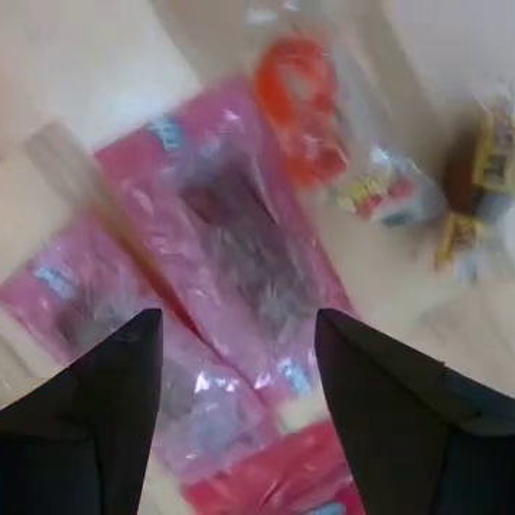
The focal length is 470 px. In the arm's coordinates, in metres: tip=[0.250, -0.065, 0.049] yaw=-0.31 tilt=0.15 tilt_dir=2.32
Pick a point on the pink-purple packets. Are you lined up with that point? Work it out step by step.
Pink-purple packets: at (223, 286)
Going straight down, the gripper lands at: (260, 261)
Offset right in the image ≈ -0.012 m
Offset up in the image ≈ -0.010 m
Image right, in the arm's axes = (cos(yaw), sin(yaw)) = (cos(-0.31), sin(-0.31)) = (0.952, -0.305)
Image up, in the arm's axes = (-sin(yaw), cos(yaw)) = (0.305, 0.952)
Move = offset right × image right + offset up × image up = -0.012 × (0.952, -0.305) + (-0.010) × (0.305, 0.952) = (-0.014, -0.006) m
New position = tip + move = (0.250, -0.065) + (-0.014, -0.006) = (0.236, -0.071) m
Length of the move = √((-0.014)² + (-0.006)²) = 0.015 m
Lined up (within 0.02 m)? 0.015 < 0.02, so yes
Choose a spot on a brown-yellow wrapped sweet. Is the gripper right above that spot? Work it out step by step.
Brown-yellow wrapped sweet: at (488, 170)
Going straight down, the gripper lands at: (260, 261)
Offset right in the image ≈ 0.071 m
Offset up in the image ≈ 0.033 m
Image right, in the arm's axes = (cos(yaw), sin(yaw)) = (cos(-0.31), sin(-0.31)) = (0.952, -0.305)
Image up, in the arm's axes = (-sin(yaw), cos(yaw)) = (0.305, 0.952)
Move = offset right × image right + offset up × image up = 0.071 × (0.952, -0.305) + 0.033 × (0.305, 0.952) = (0.078, 0.010) m
New position = tip + move = (0.250, -0.065) + (0.078, 0.010) = (0.328, -0.055) m
Length of the move = √(0.078² + 0.010²) = 0.079 m
Lined up (within 0.02 m)? 0.079 ≥ 0.02, so no
